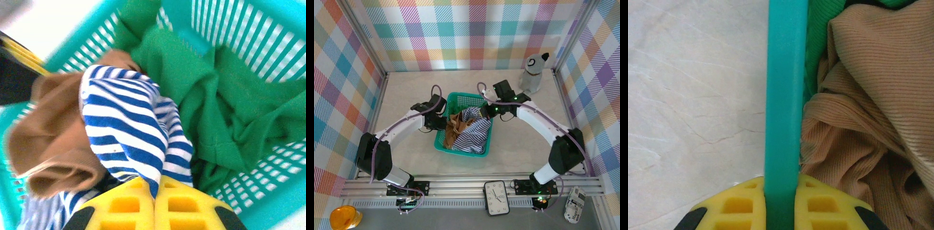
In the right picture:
Distance of the point at (898, 38) relative to the point at (859, 107), in inches?
Looks like 1.5 inches.

Given the point at (898, 38) and the point at (770, 30), return the one closer to the camera.
The point at (770, 30) is the nearer one.

Tell me the distance between the camera and the point at (848, 94). In inches, please.
4.2 inches or so.

How much distance separates the camera from the point at (859, 107), in inches?
Depth: 4.1 inches.

Going by depth from the camera, is the point at (891, 221) the nearer one relative to the point at (725, 49)?
yes

Give me the depth of the point at (761, 122). In inches, please.
It's 6.9 inches away.

Let me check the distance from the point at (770, 30) to the point at (891, 221). In inches, please.
Looks like 5.1 inches.

